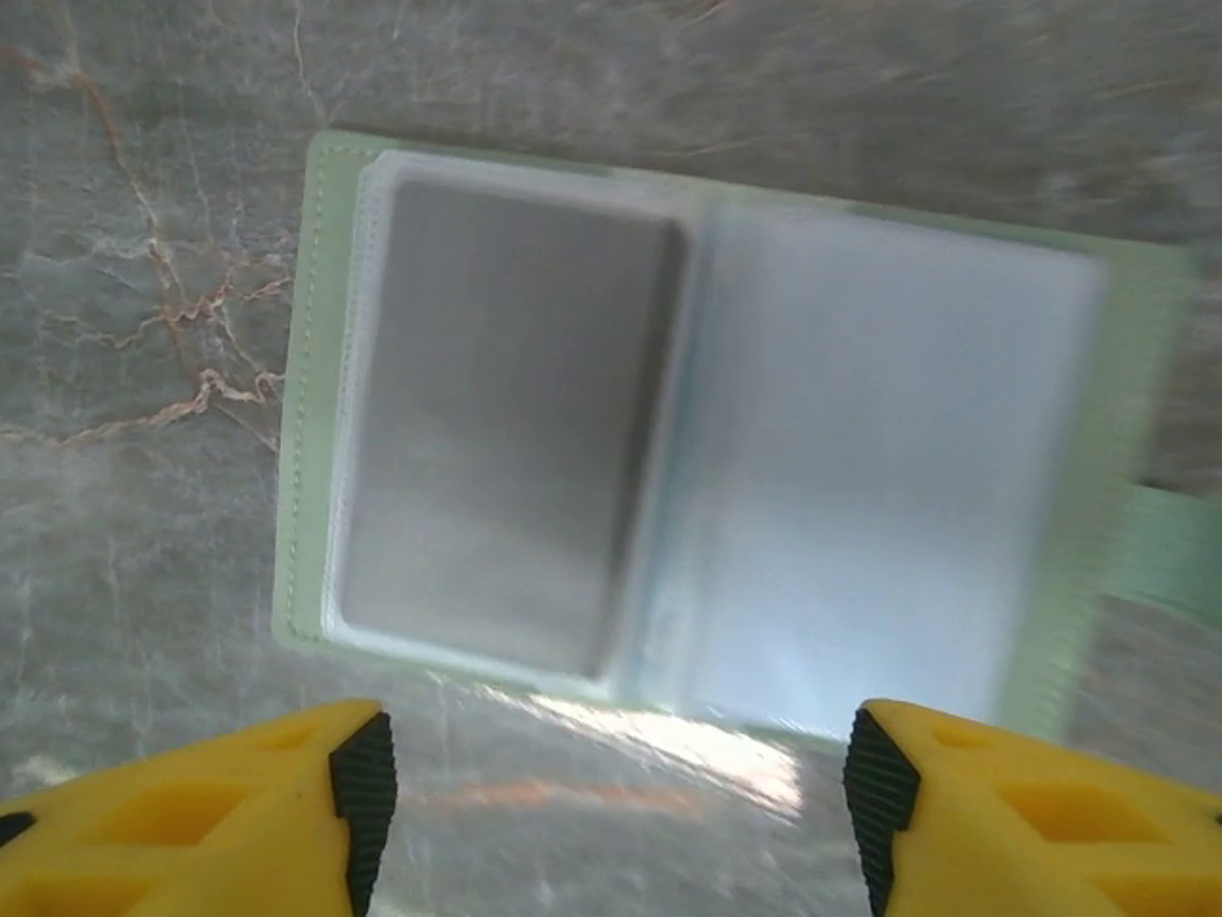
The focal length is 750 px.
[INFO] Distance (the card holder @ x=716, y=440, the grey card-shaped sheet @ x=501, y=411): 4.3 cm
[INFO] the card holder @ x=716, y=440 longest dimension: 16.5 cm
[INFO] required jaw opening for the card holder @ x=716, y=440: 10.5 cm
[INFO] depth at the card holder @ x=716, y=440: 14.5 cm
